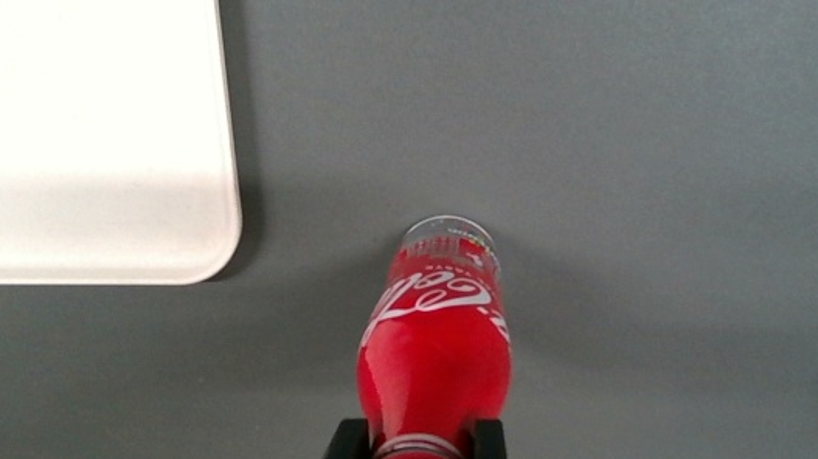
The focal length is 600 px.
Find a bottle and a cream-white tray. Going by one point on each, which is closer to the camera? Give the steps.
Bottle: pixel (435, 349), depth ≈ 16.6 cm
Cream-white tray: pixel (78, 79), depth ≈ 26.9 cm
Compare the depths: 16.6 < 26.9
Answer: bottle
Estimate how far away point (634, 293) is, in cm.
29.6
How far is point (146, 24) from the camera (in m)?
0.261
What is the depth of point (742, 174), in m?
0.278
